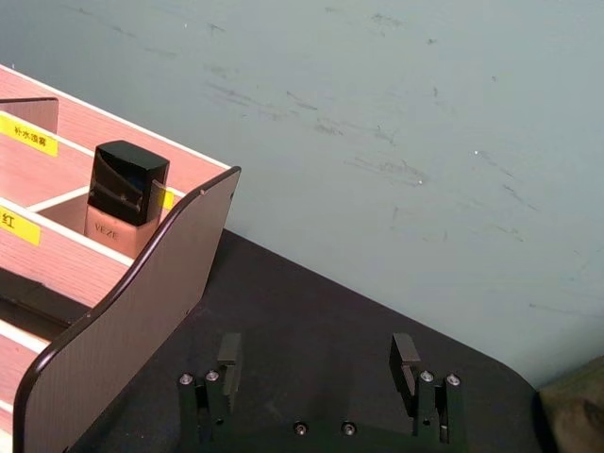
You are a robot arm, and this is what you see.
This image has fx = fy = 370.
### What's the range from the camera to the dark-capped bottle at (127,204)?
22.7 centimetres.

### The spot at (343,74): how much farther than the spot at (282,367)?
7.8 centimetres.

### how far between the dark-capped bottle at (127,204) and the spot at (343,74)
26.9 centimetres.

